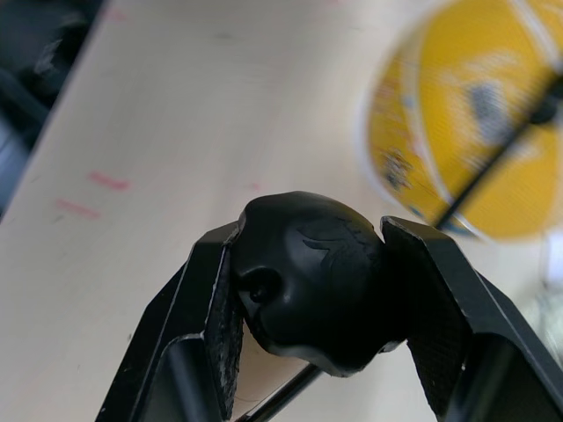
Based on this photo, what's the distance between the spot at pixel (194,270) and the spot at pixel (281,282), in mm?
18 mm
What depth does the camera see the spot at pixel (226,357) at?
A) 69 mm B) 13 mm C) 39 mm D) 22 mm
A)
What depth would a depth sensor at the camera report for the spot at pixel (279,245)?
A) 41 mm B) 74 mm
B)
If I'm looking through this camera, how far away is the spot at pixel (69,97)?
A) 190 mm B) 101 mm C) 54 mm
A)
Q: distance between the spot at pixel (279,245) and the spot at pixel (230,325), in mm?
20 mm
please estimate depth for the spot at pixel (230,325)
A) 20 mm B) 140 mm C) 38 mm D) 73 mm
D)
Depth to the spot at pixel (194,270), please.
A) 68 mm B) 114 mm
A)
